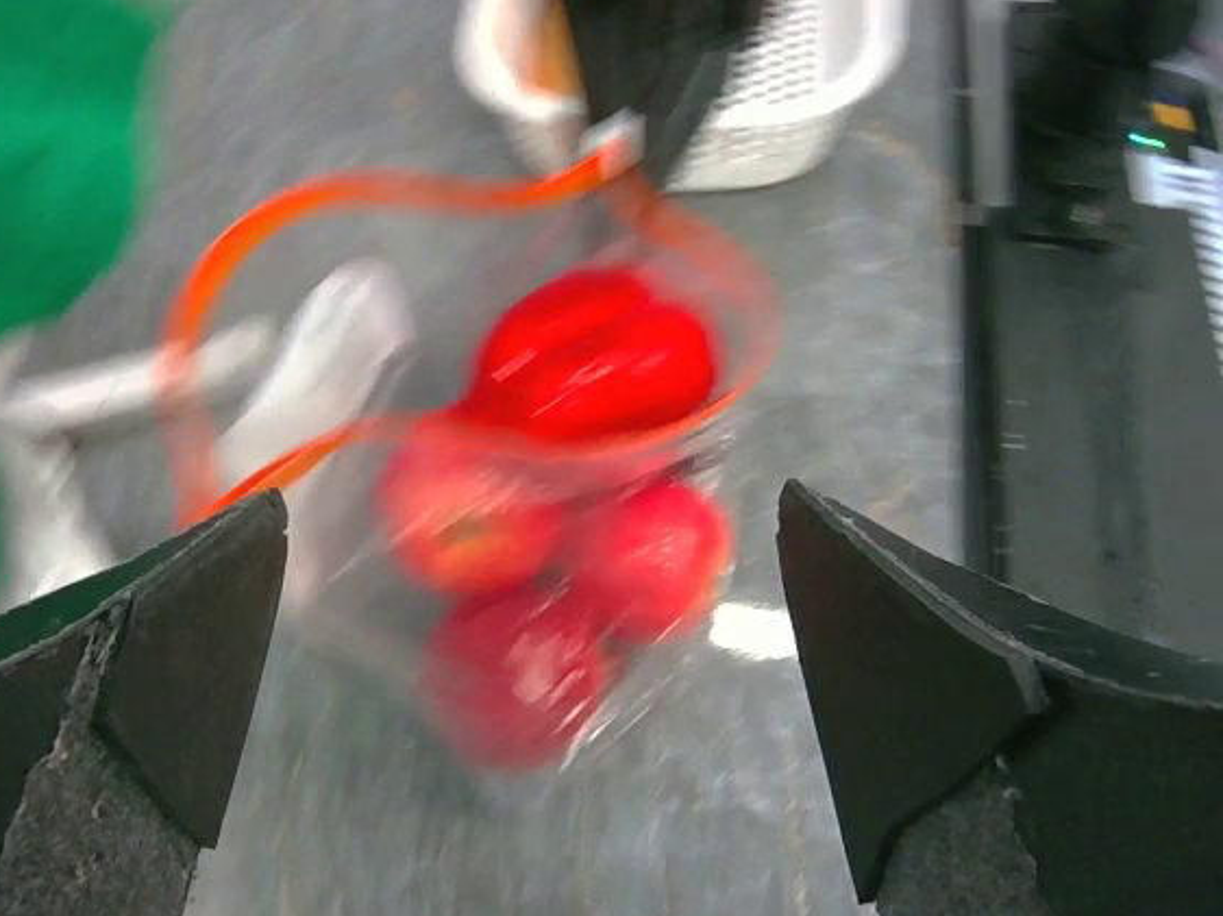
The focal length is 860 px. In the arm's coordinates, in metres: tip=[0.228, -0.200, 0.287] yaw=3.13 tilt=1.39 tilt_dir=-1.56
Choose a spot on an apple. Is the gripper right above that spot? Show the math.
Apple: at (649, 551)
Where the gripper would land: (629, 736)
Error right in the picture ≈ 0.016 m
Error up in the picture ≈ 0.058 m
Picture right, in the arm's axes = (cos(yaw), sin(yaw)) = (cos(3.13), sin(3.13)) = (-1.000, 0.012)
Picture up, in the arm's axes = (-sin(yaw), cos(yaw)) = (-0.012, -1.000)
Move = error right × picture right + error up × picture up = 0.016 × (-1.000, 0.012) + 0.058 × (-0.012, -1.000) = (-0.017, -0.058) m
Target = tip + move = (0.228, -0.200) + (-0.017, -0.058) = (0.211, -0.258) m
Length of the move = √((-0.017)² + (-0.058)²) = 0.060 m
Lined up (within 0.02 m)? 0.060 ≥ 0.02, so no
